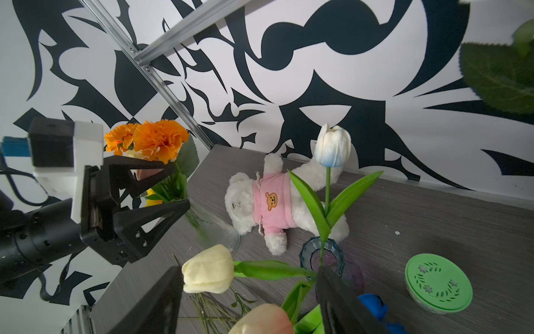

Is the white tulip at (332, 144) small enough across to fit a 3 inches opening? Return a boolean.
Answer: True
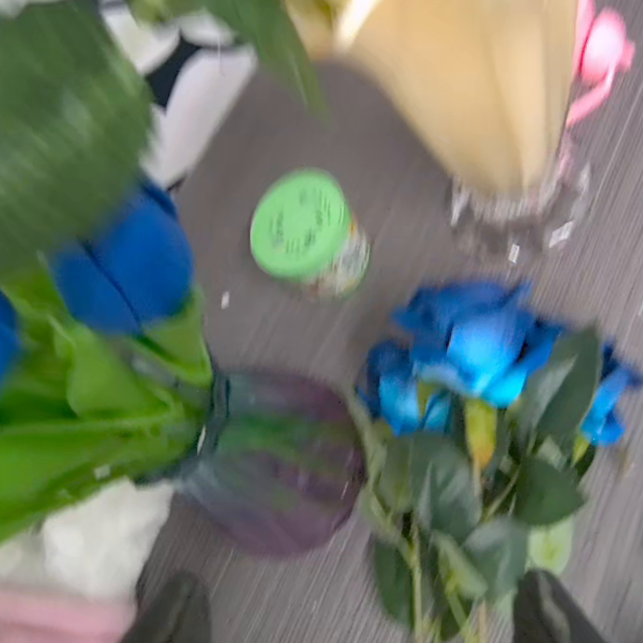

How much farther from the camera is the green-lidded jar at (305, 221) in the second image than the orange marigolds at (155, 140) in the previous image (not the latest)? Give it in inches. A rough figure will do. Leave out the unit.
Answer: 5
